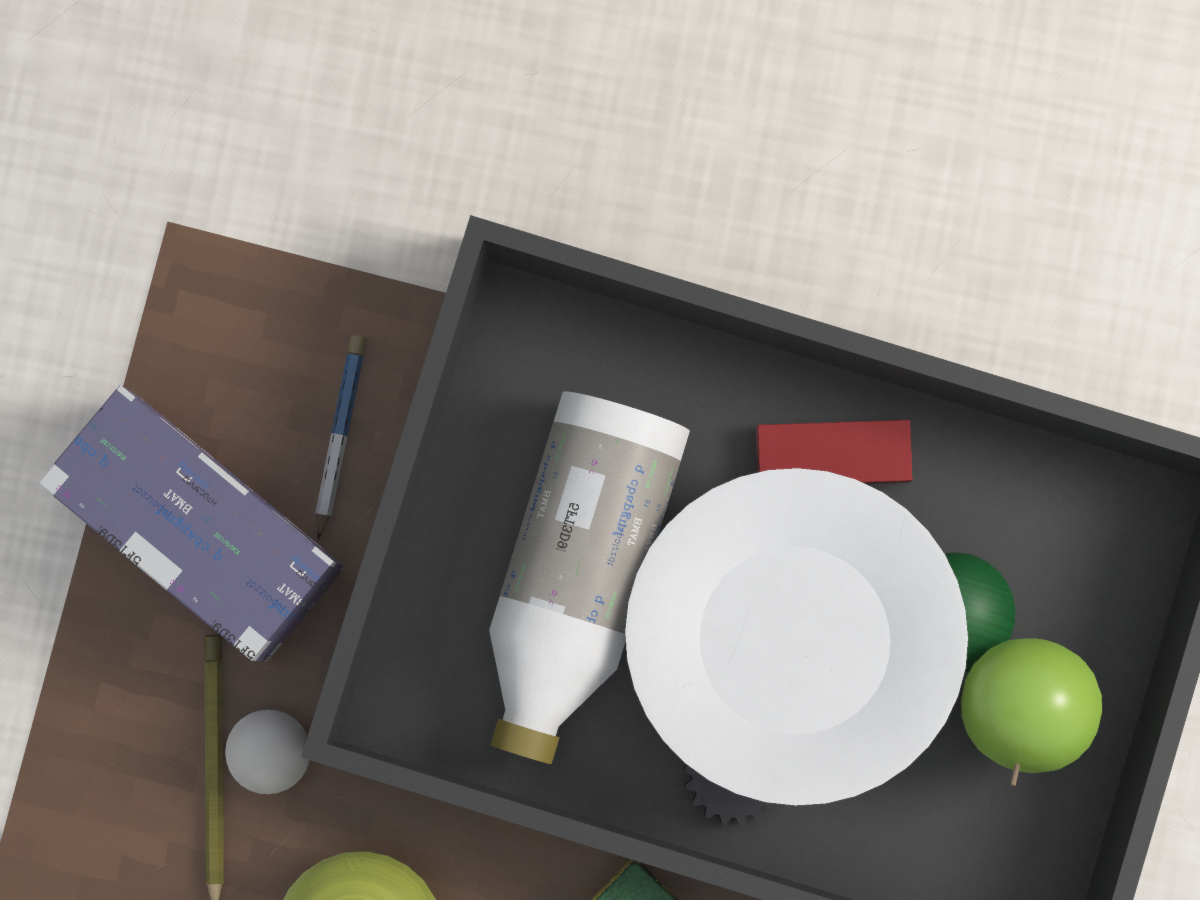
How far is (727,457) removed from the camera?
155.7cm

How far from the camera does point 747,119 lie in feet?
5.16

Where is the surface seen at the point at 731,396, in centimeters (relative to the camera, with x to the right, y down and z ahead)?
(6.3, -2.6, 155.9)

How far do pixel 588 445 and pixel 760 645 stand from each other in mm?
122

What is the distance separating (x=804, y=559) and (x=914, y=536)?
52mm

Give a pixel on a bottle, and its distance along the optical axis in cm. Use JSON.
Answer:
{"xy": [578, 563], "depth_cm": 149.1}

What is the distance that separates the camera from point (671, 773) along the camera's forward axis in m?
1.55

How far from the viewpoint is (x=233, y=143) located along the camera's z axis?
1572 millimetres

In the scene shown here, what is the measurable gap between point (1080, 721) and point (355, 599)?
334 mm

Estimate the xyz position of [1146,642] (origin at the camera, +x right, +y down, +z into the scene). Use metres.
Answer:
(0.261, 0.092, 1.551)

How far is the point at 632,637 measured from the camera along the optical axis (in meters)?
1.49

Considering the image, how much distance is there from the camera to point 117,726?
5.086 feet

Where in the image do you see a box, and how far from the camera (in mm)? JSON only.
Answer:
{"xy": [191, 525], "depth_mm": 1483}

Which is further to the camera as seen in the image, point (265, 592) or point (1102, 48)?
point (1102, 48)

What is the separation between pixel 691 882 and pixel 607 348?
25.8 centimetres

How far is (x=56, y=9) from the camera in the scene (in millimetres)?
1576

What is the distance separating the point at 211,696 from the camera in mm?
1543
